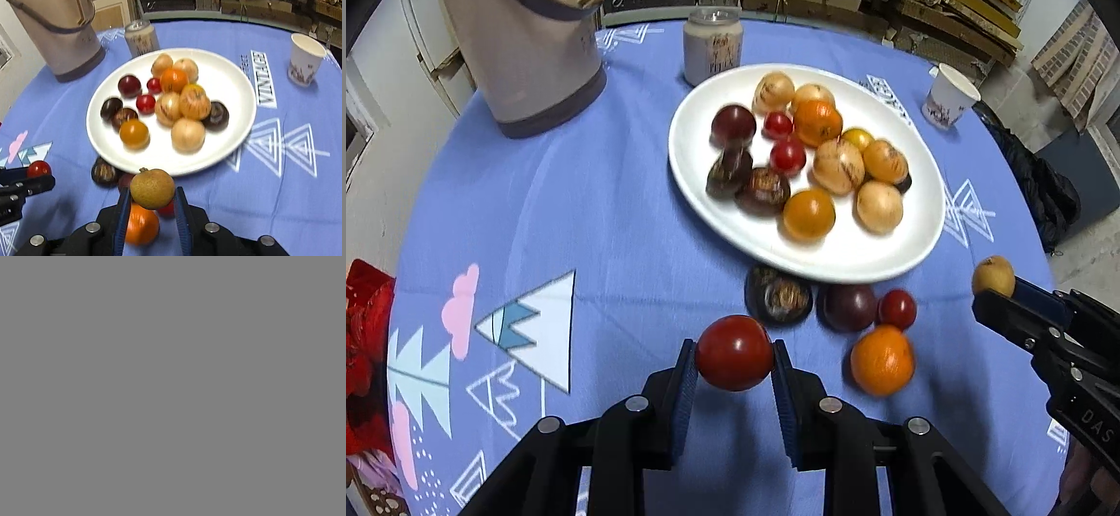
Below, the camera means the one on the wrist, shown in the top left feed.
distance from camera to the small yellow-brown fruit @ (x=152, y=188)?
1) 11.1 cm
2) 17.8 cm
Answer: 1
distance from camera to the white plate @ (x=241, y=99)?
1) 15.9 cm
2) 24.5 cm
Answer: 2
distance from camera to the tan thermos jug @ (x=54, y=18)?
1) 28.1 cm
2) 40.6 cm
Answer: 1
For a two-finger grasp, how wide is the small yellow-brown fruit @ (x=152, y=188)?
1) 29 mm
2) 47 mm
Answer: 1
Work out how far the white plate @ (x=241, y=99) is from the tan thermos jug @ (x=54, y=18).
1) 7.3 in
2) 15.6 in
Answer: 2
